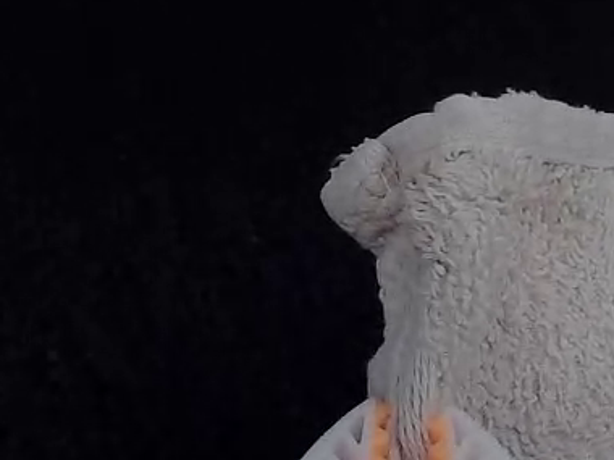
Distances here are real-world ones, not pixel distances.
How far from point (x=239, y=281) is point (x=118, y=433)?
About 47 millimeters.
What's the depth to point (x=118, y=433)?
About 185 millimeters.
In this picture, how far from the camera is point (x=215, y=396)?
About 193 millimeters.
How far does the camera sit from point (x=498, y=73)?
About 252 millimeters.
